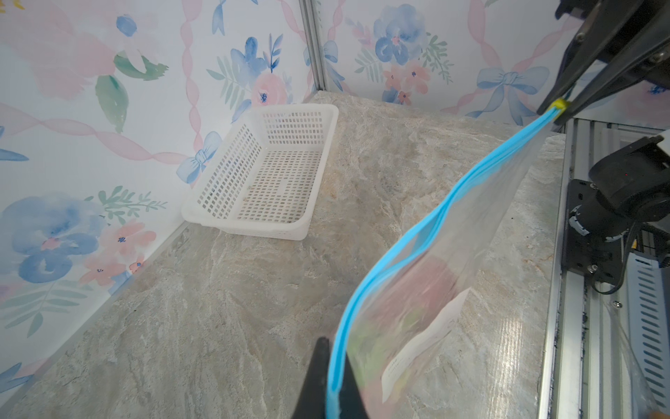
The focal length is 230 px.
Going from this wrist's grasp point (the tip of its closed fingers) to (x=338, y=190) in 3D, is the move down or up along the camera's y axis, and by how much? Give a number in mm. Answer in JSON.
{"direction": "up", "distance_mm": 99}

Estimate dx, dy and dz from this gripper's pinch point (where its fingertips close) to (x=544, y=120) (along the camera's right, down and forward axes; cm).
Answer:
(13.6, -10.5, 5.4)

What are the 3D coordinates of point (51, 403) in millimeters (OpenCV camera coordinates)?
(-459, 294, 386)

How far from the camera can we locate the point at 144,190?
1.642 feet

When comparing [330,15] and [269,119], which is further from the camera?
[330,15]

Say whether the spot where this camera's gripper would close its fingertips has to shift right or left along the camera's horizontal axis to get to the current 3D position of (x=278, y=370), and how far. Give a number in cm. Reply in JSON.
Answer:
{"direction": "left", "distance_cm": 8.1}

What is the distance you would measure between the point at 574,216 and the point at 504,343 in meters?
0.257

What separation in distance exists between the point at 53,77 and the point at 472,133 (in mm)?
811

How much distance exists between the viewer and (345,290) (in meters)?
0.421

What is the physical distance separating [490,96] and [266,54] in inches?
24.17

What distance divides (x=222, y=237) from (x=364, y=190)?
1.100ft

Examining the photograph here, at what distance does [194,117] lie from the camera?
0.544 m

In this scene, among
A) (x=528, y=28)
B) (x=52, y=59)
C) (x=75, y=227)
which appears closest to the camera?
(x=52, y=59)

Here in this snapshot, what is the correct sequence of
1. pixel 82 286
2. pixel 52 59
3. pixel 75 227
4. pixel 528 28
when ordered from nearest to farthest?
pixel 52 59, pixel 75 227, pixel 82 286, pixel 528 28

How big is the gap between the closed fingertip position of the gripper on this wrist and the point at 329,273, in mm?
353

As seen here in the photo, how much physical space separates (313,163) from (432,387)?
1.578 feet

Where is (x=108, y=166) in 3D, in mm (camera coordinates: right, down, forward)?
(-416, -81, 439)

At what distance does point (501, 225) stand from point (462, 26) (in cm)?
44.6

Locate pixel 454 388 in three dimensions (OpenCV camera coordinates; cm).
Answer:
(17.1, 22.7, 32.4)

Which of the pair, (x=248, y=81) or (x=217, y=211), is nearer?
(x=217, y=211)

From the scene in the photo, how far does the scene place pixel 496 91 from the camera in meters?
0.609

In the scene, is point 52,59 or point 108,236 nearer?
point 52,59

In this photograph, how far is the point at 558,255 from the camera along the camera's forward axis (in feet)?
1.313

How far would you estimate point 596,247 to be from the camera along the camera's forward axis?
386mm

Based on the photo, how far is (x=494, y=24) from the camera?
522mm

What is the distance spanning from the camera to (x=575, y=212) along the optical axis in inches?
16.34

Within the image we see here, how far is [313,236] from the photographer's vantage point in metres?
0.493
